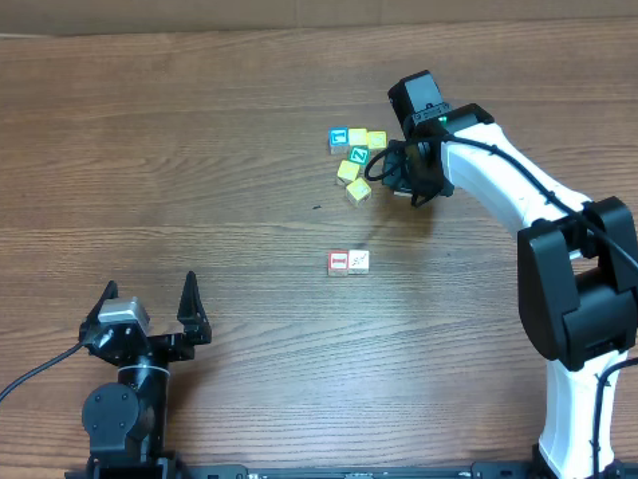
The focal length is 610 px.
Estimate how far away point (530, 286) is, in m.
0.532
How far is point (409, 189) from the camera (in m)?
0.864
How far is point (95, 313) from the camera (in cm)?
73.3
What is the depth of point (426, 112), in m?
0.742
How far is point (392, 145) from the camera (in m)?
0.863
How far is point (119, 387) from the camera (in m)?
0.609
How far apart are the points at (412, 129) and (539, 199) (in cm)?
26.3
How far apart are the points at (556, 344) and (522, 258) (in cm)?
7.8
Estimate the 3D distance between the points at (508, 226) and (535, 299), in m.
0.087
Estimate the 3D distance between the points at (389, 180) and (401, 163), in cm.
3.0
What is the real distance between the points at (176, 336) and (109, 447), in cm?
14.9
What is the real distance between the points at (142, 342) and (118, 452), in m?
0.140
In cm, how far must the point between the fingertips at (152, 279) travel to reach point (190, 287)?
5.4
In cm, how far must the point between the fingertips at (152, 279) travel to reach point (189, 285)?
5.7
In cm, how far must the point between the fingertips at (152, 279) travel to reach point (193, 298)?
6.1
